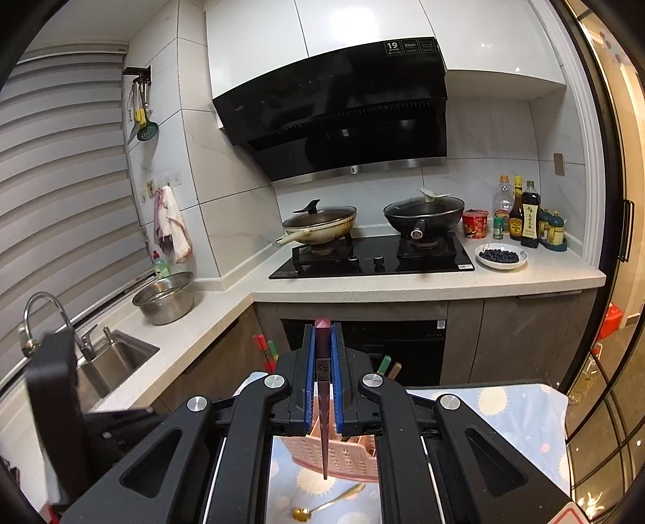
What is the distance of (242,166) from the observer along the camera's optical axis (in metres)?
1.064

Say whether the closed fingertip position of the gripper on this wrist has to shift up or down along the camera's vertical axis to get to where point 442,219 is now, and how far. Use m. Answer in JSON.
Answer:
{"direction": "up", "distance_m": 0.212}

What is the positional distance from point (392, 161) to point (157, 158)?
1.047m

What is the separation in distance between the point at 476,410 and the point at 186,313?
0.913 meters

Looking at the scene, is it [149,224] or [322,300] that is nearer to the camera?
[322,300]

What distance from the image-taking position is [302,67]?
2.180ft

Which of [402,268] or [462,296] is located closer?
[462,296]

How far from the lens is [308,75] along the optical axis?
2.248 feet

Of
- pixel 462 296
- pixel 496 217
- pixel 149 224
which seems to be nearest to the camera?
pixel 462 296

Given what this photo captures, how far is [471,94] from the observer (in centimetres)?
77.0

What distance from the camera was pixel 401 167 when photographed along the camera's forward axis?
3.457 feet

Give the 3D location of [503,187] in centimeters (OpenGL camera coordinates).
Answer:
(82.0, 38.0, -88.0)

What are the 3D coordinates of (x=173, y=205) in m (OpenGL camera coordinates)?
(-0.599, 0.260, -0.842)

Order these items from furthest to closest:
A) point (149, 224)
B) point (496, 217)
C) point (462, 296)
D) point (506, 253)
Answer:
point (149, 224)
point (496, 217)
point (506, 253)
point (462, 296)

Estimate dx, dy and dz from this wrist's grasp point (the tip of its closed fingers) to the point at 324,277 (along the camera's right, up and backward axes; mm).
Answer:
(-1, 14, -765)

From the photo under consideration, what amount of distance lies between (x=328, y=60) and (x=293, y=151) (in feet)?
1.635

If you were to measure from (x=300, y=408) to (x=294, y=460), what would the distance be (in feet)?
1.264

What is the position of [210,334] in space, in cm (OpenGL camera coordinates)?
(-34.5, -19.4, -68.6)

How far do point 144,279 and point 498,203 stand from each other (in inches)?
68.87

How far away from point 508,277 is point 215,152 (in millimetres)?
1179

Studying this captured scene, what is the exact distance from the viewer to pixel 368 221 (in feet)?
4.110

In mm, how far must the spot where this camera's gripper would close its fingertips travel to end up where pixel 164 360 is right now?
651

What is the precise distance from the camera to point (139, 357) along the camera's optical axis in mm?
583

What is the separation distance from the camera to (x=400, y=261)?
87.6 centimetres

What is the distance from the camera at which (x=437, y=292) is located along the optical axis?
0.673 meters

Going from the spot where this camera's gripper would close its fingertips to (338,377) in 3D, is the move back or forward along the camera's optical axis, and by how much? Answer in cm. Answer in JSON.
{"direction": "back", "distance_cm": 4.6}
